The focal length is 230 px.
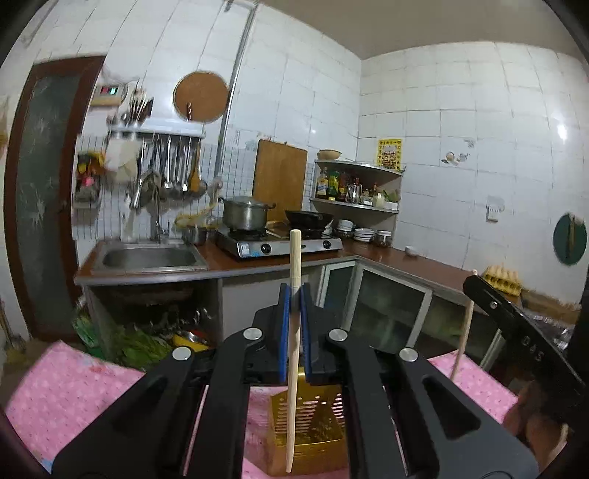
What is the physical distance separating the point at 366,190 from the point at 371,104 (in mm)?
931

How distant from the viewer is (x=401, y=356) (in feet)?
0.21

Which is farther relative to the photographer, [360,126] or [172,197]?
[360,126]

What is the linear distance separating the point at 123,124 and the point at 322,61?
66.74 inches

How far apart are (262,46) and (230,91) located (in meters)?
0.51

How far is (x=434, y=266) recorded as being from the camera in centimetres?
132.9

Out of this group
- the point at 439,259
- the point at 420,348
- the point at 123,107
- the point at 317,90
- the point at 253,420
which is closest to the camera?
the point at 253,420

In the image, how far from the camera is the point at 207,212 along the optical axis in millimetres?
1324

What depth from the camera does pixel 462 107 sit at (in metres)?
1.20

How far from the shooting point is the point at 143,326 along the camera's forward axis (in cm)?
97.6

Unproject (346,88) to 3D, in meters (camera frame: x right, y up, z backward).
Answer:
(0.505, 1.428, -1.845)

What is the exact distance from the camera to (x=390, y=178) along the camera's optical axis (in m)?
1.77

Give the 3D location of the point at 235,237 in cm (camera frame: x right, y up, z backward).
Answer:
(-29.0, -1.2, -110.4)

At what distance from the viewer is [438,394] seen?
0.05 meters

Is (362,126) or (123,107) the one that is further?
(362,126)

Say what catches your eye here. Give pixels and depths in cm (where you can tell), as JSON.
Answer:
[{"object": "leaning cutting board", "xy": [280, 181], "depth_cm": 161.6}, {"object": "yellow slotted utensil holder", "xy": [313, 424], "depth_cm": 24.0}, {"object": "gas stove", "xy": [280, 245], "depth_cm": 113.4}, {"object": "pink-clothed table", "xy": [74, 387]}, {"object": "egg tray", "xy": [504, 280]}, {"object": "pale wooden chopstick", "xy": [295, 258], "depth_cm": 13.3}]

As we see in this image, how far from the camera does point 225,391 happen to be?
0.167 ft

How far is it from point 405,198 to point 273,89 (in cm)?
134.6
